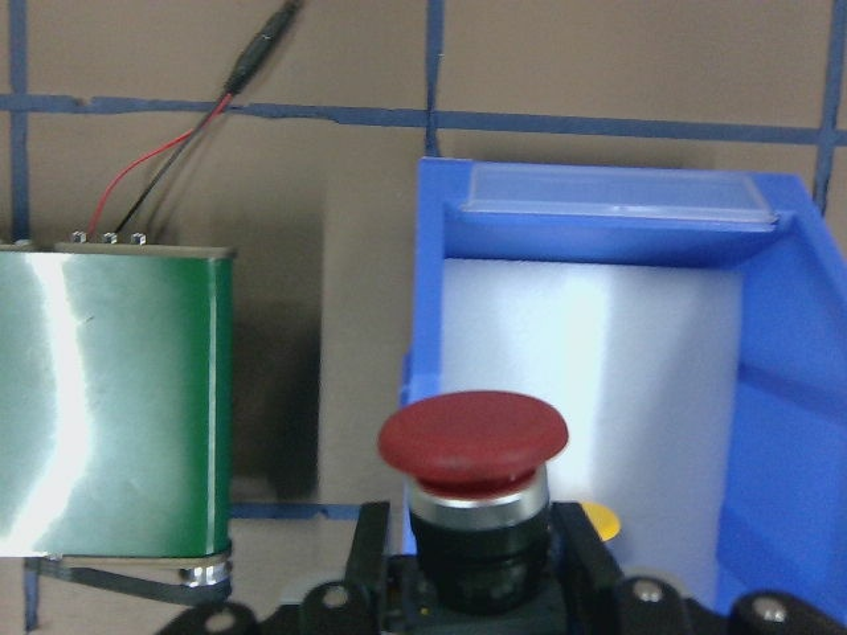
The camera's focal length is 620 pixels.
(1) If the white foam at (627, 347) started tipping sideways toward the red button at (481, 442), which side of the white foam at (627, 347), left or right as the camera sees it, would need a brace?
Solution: left
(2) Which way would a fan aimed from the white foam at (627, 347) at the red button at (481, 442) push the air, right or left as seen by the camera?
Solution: left
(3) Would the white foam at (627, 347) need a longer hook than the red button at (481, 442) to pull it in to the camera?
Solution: yes
